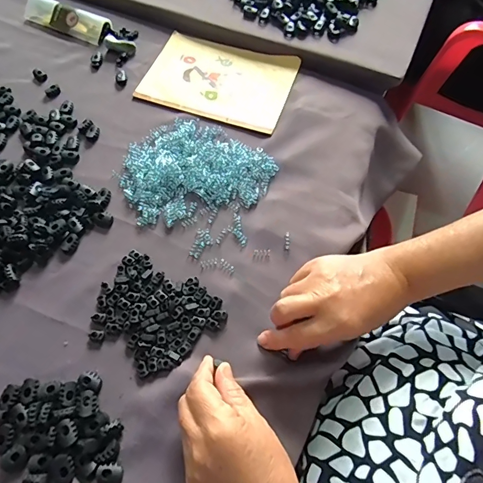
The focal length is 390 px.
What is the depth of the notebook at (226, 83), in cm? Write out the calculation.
Endpoints: (154, 60), (287, 97)
Actual size ≈ 20.1 cm
Apparent size = √((287 − 154)² + (97 − 60)²) = 138 px
Distance = focal length × actual size / apparent size = 390 × 20.1 / 138 = 56.8 cm
